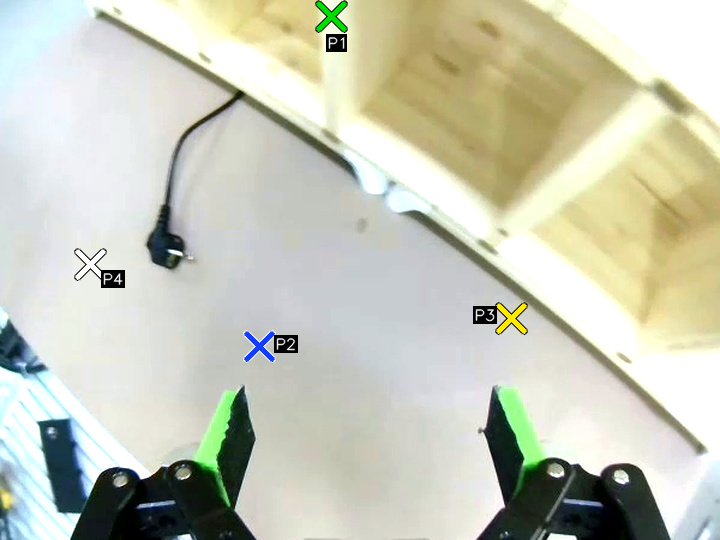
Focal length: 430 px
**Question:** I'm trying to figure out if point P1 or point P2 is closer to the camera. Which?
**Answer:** point P1

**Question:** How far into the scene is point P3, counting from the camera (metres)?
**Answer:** roughly 0.459 m

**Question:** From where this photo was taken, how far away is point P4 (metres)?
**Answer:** roughly 0.439 m

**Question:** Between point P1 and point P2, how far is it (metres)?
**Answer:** roughly 0.316 m

